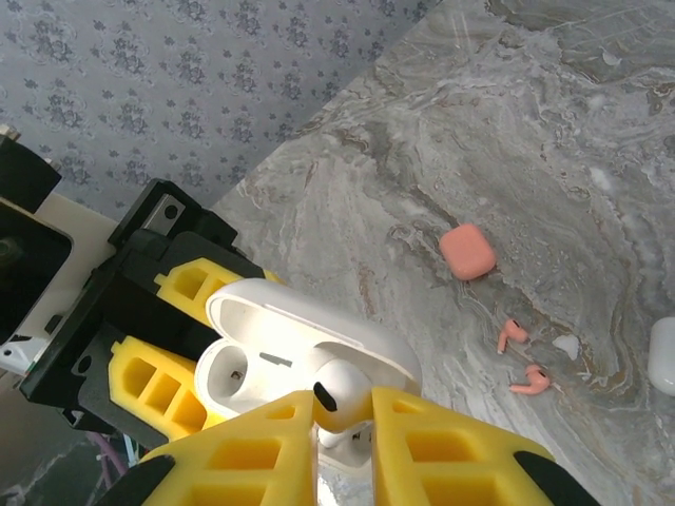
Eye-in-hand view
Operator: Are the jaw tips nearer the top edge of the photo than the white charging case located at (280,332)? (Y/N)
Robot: N.
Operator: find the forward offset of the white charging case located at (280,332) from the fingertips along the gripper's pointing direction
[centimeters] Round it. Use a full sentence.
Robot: To be level with the white charging case located at (280,332), the gripper must still advance 2 cm.
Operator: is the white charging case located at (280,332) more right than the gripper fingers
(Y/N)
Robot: N
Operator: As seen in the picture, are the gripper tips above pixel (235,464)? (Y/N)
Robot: Y.
